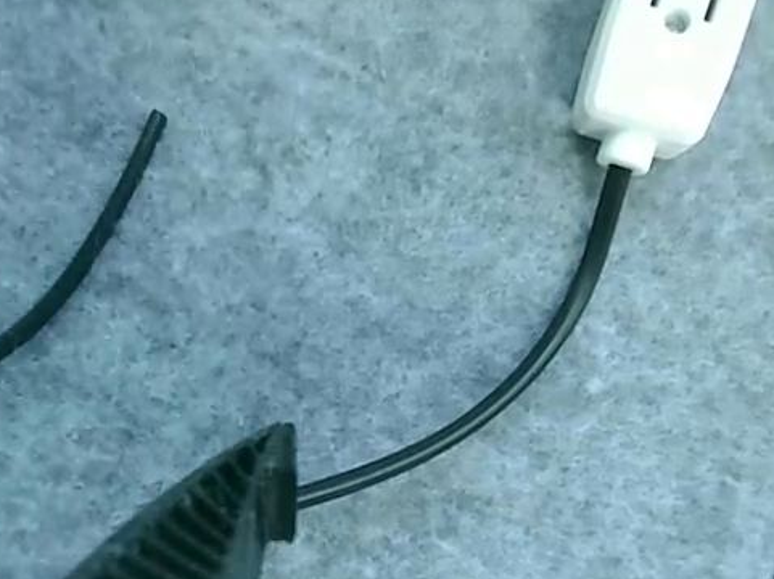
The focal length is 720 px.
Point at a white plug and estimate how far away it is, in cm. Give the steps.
Pixel: (678, 10)
Opposite edges: (600, 20), (734, 66)
Size in pixels = √((734 − 600)² + (66 − 20)²) = 142 px
Real size ≈ 3.0 cm
Distance = focal length × real size ÷ size in pixels = 720 × 3.0 ÷ 142 = 15.2 cm
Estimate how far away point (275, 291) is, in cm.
16.0
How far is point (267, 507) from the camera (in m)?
0.115
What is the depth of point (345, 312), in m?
0.161
